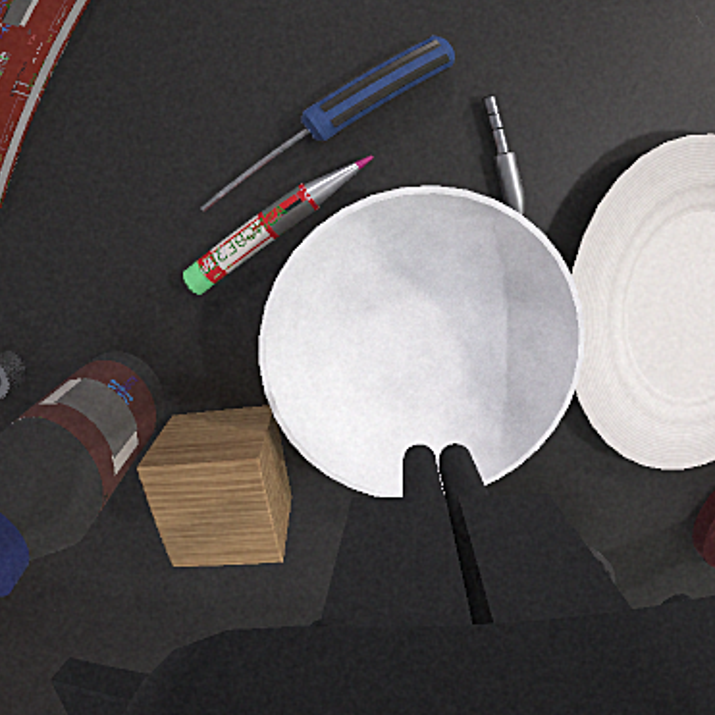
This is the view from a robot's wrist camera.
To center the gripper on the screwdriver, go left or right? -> Left.
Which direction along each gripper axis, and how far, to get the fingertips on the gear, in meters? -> Left by 0.228 m, up by 0.026 m, forward by 0.062 m.
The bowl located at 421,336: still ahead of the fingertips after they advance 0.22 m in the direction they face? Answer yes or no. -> No.
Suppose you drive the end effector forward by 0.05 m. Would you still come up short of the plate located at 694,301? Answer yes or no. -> Yes.
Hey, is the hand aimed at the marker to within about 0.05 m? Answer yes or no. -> No.
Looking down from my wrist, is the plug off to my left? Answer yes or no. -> No.
